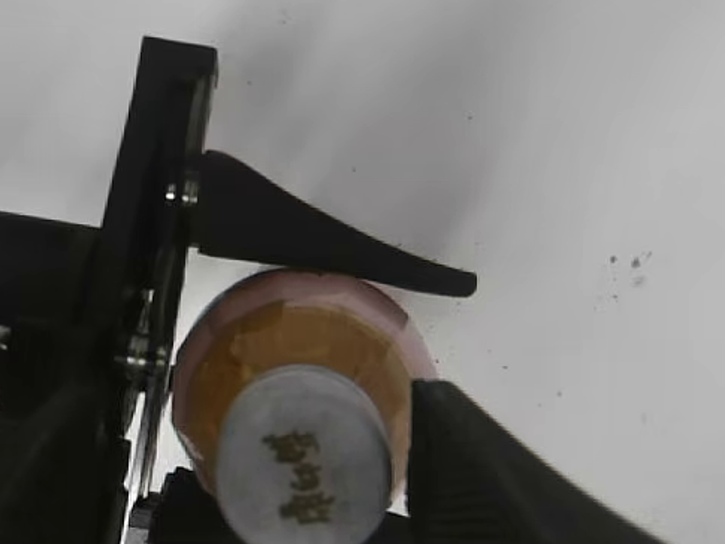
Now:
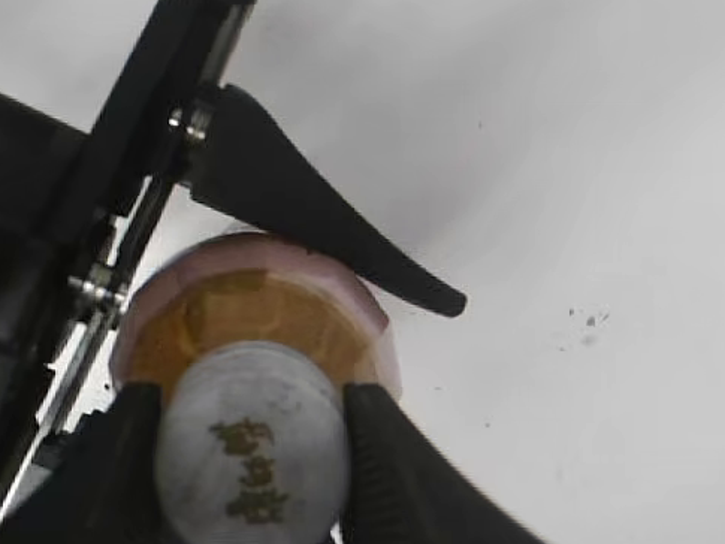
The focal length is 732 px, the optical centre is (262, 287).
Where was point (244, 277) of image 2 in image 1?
[265, 312]
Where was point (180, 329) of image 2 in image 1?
[221, 371]
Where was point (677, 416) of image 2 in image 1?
out of view
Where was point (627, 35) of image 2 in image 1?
out of view
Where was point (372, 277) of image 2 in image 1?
[381, 284]
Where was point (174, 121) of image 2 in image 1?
[170, 195]
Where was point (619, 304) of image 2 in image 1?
[652, 243]
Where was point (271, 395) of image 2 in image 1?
[297, 412]
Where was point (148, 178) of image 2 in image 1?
[160, 250]
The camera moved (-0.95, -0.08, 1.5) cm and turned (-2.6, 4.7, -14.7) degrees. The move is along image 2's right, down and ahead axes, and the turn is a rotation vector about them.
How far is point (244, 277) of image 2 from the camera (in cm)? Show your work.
In image 1: (265, 312)
Lens distortion: small
Corrected for the turn = (265, 312) rotated by (2.6, -4.7, 14.7) degrees = (203, 271)
Disparity in x = 203 - 244 = -41 px
Pixels from centre = 203 - 262 = -59 px
Depth = (focal length * move right - pixels from centre * move ahead) / disparity = (732 * (-0.95) - (-59) * 1.5) / (-41) = (-695.4 - (-88.5)) / (-41) = -606.9 / (-41) = 14.8 cm
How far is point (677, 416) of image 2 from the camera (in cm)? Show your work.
In image 1: out of view, so can't triangulate
Depth by eye ≈ 31.3 cm
